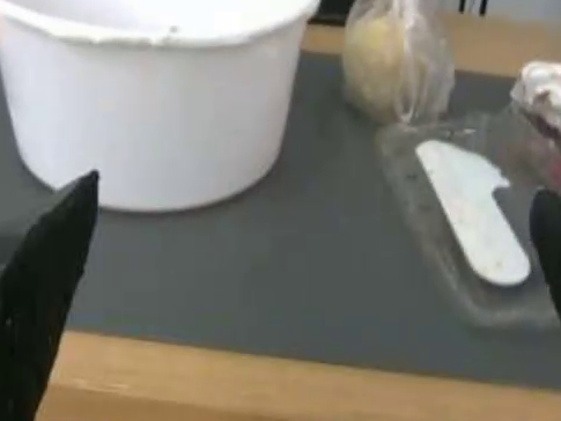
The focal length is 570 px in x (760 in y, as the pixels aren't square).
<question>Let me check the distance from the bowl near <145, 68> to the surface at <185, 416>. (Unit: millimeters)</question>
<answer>129 mm</answer>
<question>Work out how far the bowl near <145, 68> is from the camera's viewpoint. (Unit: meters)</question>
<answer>0.281 m</answer>
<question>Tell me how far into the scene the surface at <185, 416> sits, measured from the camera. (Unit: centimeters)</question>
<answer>24.1 cm</answer>
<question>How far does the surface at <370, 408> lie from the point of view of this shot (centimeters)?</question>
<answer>24.7 cm</answer>
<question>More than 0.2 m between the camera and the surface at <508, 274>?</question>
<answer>Yes</answer>
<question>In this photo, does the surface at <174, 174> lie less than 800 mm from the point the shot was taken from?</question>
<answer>Yes</answer>
